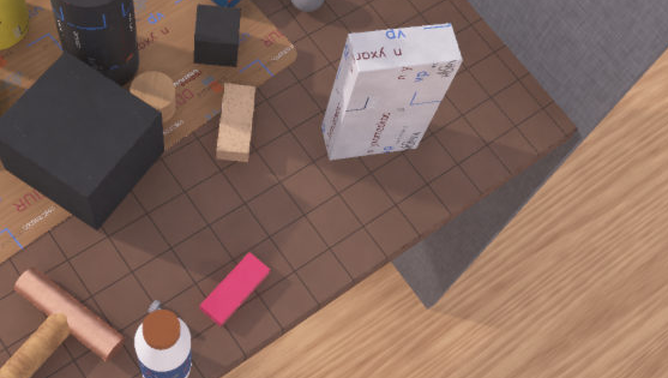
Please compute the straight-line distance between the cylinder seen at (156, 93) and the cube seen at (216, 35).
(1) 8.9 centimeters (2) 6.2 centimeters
1
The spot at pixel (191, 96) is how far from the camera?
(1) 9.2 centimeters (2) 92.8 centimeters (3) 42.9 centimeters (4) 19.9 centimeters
2
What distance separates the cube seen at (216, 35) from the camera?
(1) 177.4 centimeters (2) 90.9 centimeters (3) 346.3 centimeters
2
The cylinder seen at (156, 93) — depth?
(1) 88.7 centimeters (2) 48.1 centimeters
1
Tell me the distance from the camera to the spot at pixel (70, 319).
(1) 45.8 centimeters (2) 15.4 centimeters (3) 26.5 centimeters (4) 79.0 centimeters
4
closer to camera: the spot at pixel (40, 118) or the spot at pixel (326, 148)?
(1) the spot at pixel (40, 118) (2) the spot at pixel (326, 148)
1
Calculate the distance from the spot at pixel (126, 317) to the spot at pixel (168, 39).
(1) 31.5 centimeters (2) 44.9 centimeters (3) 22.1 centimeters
1
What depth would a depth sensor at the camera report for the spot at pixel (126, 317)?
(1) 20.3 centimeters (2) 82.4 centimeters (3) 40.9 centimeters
2
